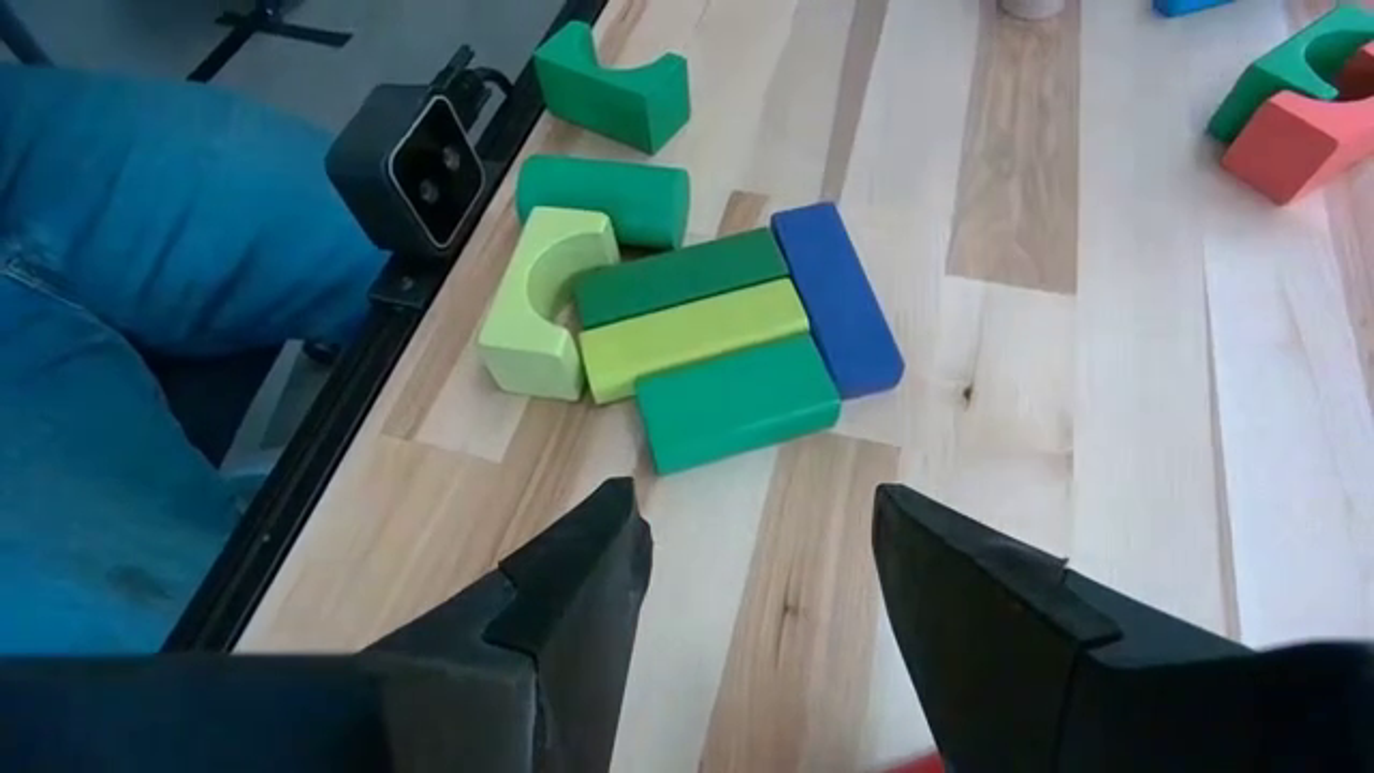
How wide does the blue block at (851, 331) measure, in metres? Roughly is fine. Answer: Approximately 0.02m
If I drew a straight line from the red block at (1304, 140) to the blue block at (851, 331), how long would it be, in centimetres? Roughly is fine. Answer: Approximately 18cm
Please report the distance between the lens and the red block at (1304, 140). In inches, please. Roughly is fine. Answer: Approximately 10in
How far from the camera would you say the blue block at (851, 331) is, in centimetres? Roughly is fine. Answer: Approximately 23cm
